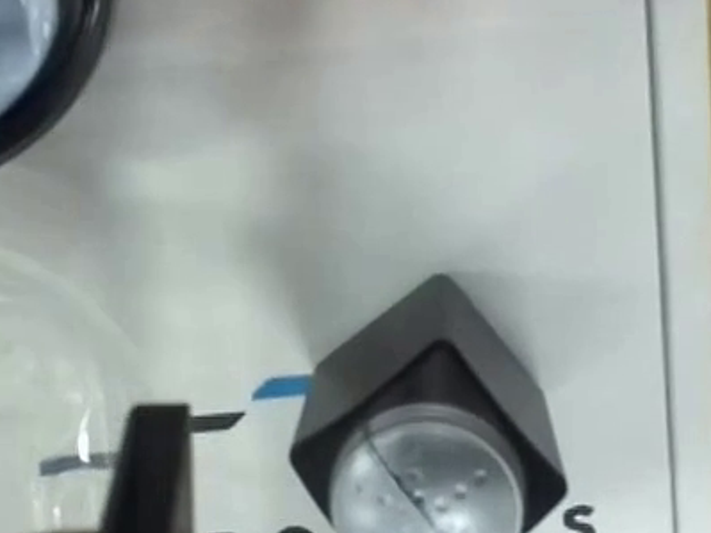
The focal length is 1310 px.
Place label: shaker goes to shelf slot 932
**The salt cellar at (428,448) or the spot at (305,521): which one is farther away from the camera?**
The spot at (305,521)

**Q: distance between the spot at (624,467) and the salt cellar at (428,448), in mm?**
~86 mm

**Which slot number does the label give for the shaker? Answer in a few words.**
Shelf slot 932

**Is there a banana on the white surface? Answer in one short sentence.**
No, there is no banana in view.

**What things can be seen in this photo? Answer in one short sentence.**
There is a dark square-sided shaker with a round silvery top, a clear rounded object, part of a round black-rimmed object, a dark gripper finger, and a white surface with blue and black marks and some lettering.

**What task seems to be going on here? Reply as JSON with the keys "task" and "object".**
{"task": "picking up or placing an object on a marked white surface", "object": "dark shaker with a silvery top"}

